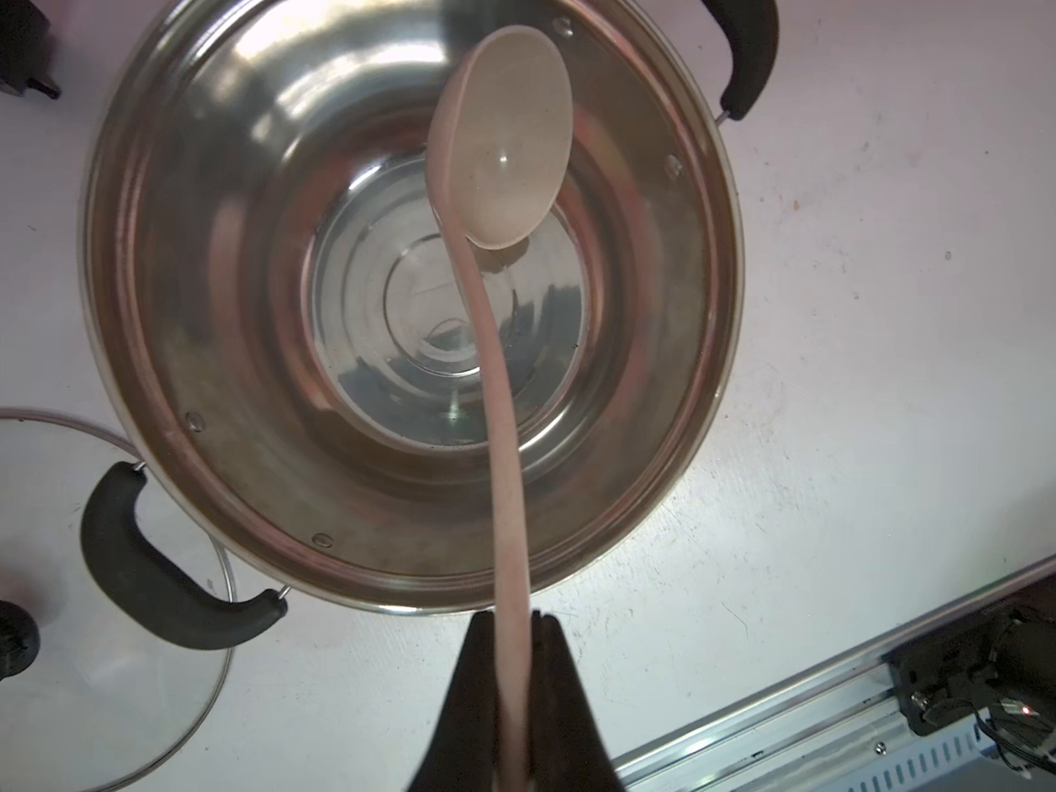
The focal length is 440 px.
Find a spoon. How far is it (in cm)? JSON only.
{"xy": [500, 133], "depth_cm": 22.0}
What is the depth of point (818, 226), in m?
0.324
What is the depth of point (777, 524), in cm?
34.5
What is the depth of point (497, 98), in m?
0.207
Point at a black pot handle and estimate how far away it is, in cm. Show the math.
Pixel: (140, 579)
Opposite edges: (89, 498), (243, 642)
Size in the image = sqrt((243 - 89)^2 + (642 - 498)^2) = 211 px
Real size: about 7.8 cm
Depth = focal length * real size / size in the image = 440 * 7.8 / 211 = 16.3 cm
